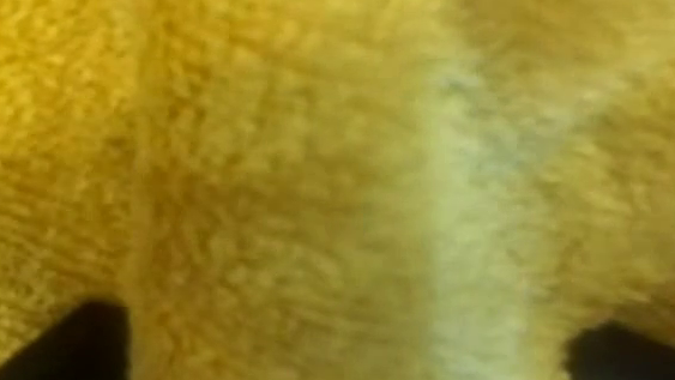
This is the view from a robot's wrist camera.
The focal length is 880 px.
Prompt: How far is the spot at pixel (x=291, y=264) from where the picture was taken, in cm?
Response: 13.1 centimetres.

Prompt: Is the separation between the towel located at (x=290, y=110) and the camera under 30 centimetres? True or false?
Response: true

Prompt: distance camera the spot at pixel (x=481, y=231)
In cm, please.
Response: Approximately 13.6 centimetres.

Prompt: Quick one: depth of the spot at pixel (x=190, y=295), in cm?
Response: Its depth is about 13.2 centimetres.

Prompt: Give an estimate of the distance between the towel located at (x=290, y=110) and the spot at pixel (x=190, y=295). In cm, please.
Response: That's roughly 3.3 centimetres.

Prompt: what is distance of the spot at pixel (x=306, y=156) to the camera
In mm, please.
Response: About 126 millimetres from the camera.

